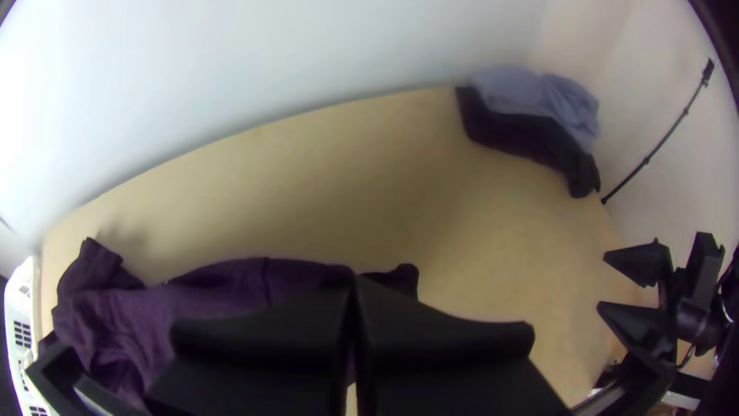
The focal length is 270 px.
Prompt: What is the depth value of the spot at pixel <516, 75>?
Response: About 360 millimeters.

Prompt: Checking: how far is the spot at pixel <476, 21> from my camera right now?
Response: About 489 millimeters.

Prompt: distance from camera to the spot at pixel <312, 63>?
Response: About 461 millimeters.

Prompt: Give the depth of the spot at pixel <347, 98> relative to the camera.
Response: About 568 millimeters.

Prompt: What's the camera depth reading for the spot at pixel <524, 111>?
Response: About 361 millimeters.

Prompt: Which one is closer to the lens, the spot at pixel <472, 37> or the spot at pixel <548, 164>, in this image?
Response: The spot at pixel <548, 164>.

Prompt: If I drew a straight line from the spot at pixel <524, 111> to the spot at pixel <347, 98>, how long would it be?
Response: About 379 millimeters.

